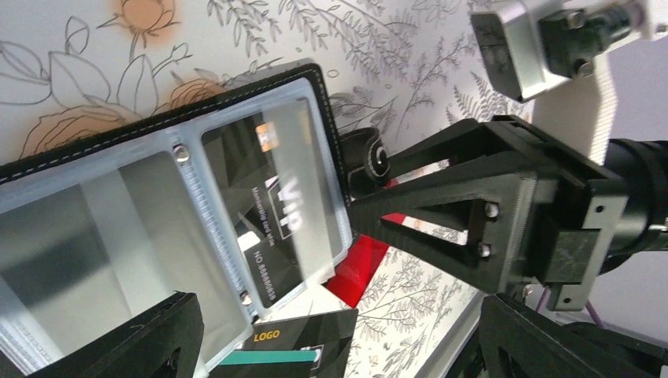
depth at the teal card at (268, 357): 17.6 cm
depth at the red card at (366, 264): 22.3 cm
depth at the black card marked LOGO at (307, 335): 19.5 cm
